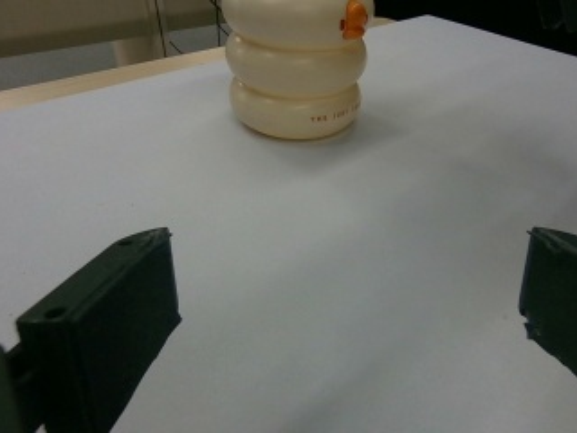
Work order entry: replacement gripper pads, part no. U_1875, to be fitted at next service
how far is it the spot at (296, 92) to the spot at pixel (164, 184)
Answer in cm. Answer in a sentence. -> The actual distance between the spot at (296, 92) and the spot at pixel (164, 184) is close to 10.6 cm.
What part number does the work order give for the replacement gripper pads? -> The part number given is U_1875.
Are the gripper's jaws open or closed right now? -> Wide open
am i right that the spot at pixel (475, 237) is further from camera than the spot at (296, 92)
Write 1 for yes and 0 for no. -> 0
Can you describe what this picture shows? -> Two dark gripper fingers are spread apart over a white tabletop, with a cream-coloured object made of stacked rounded rings and bearing a small orange detail standing towards the back.
From the camera, how far is the spot at pixel (164, 184)? Answer in cm. Answer in a sentence. -> The distance between the camera and the spot at pixel (164, 184) comes out to 25.6 cm.
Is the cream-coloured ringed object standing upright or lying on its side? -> Standing upright
